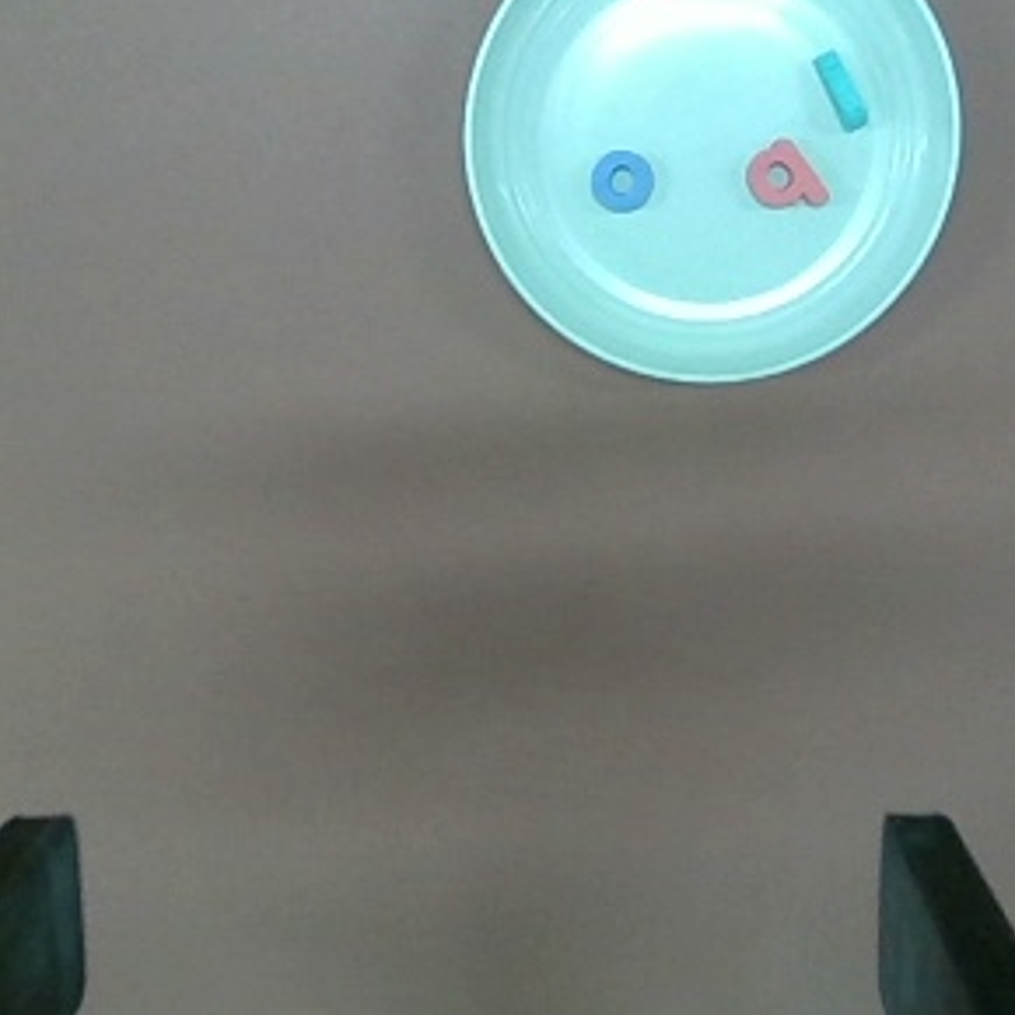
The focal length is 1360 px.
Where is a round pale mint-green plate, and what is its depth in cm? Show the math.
Location: (666, 36)
Opposite edges: (467, 133), (960, 133)
Span in pixels = 960 - 467 = 493 px
Real span ≈ 19.7 cm
Depth = focal length × real span / span in pixels = 1360 × 19.7 / 493 = 54.3 cm
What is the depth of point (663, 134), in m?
0.559
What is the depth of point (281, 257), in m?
0.576
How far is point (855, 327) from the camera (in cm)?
55.3
